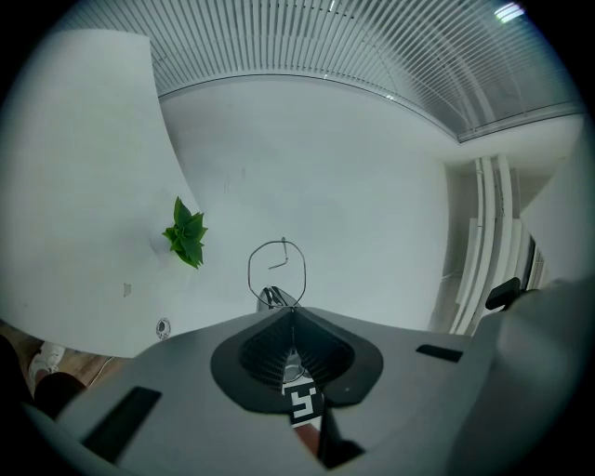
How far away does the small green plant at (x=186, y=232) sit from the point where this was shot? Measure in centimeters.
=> ~29.8 cm
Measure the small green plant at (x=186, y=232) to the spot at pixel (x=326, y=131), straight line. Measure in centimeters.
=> ~61.8 cm
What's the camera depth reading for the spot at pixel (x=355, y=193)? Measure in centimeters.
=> ~59.1 cm
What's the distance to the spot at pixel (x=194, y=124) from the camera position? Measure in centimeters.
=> ~39.5 cm
